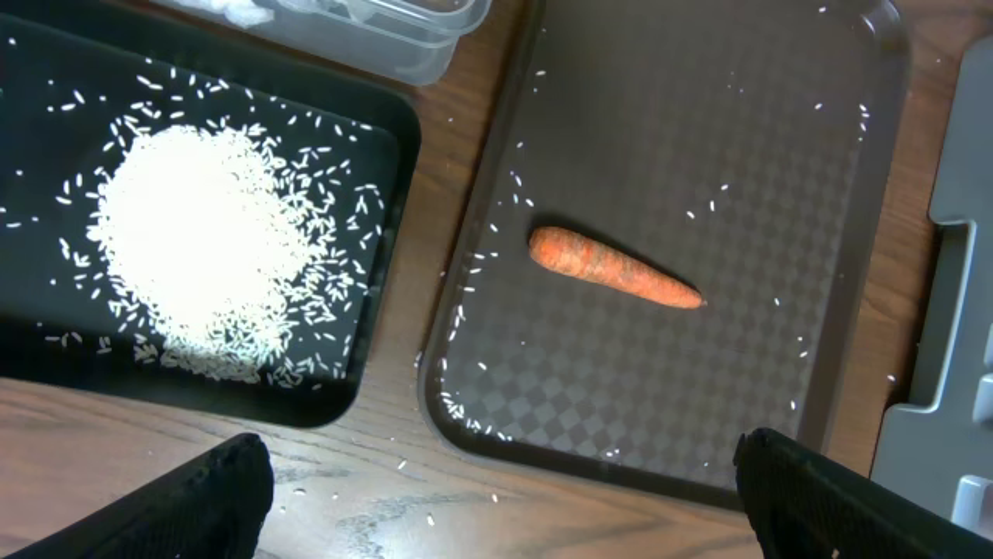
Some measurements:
Query: Based on this wrist cam shot, is the black tray at (87, 41) left of where the TCP is now? Write 1 for yes and 0 for no.
Result: 1
Query: in the cam frame, jaws up or down toward the black tray at (87, 41)
Result: up
Query: What's the left-right separation from the fingertips to the carrot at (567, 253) (millimetres)? Number only. Positive means right.
Result: 41
Query: How far forward, along the gripper's axis, is the carrot from the tips of the jaws (millimetres)? Number only.
Result: 213
Query: How far away does the black tray at (87, 41) sit from the point where this was shot (millimetres)? Number only.
Result: 275
